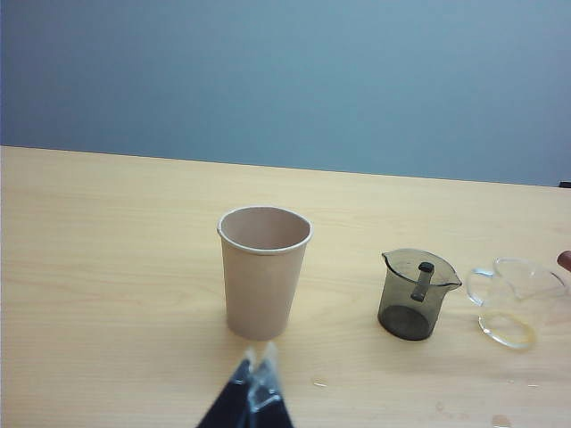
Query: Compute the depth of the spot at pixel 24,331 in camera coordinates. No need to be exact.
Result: ~32 centimeters
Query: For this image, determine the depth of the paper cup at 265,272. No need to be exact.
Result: ~30 centimeters
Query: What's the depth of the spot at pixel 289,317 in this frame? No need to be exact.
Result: ~36 centimeters
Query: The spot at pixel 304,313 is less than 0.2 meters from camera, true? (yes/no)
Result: no
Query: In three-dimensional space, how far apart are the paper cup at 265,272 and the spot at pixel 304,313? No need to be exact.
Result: ~10 centimeters
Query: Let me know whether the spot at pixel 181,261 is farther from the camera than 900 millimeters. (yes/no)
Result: no
